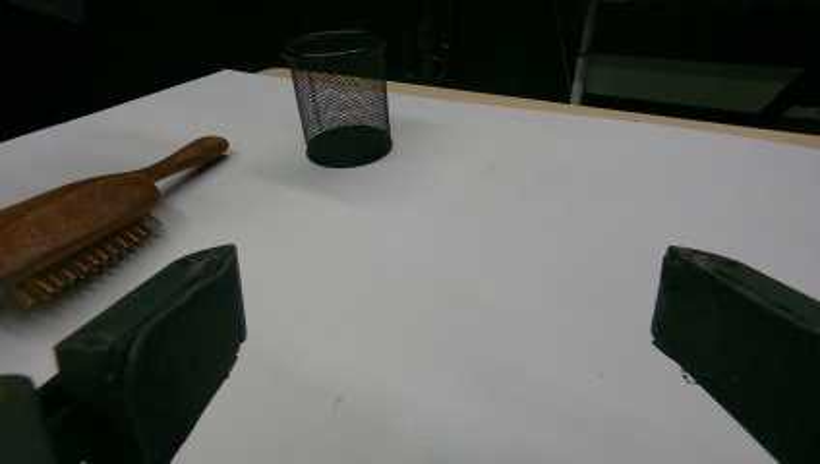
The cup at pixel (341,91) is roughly 76 mm across.
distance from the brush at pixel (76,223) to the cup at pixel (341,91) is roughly 201 mm
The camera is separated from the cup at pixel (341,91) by 338 mm.
